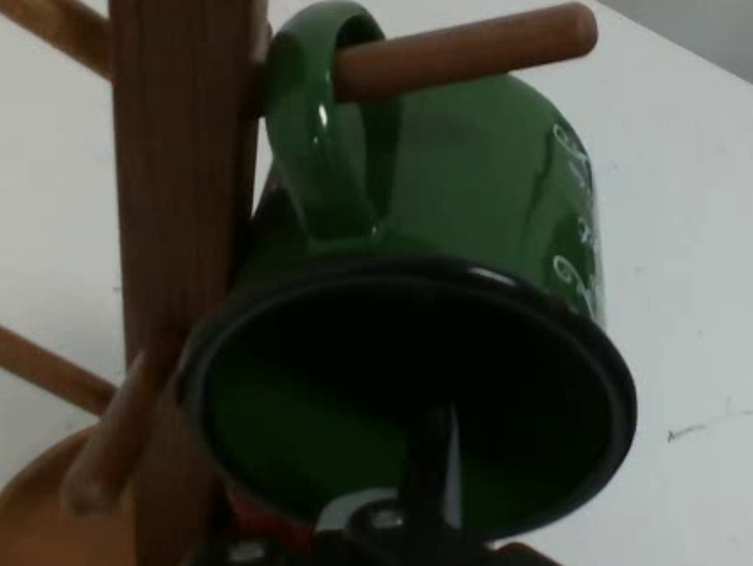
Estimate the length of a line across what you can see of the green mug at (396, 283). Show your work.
True size ~ 7.4 cm
Endpoints: (247, 241), (610, 343)
Apparent size = sqrt((610 - 247)**2 + (343 - 241)**2) = 377 px
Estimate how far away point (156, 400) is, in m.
0.22
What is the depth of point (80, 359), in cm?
44.4
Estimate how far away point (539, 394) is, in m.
0.25
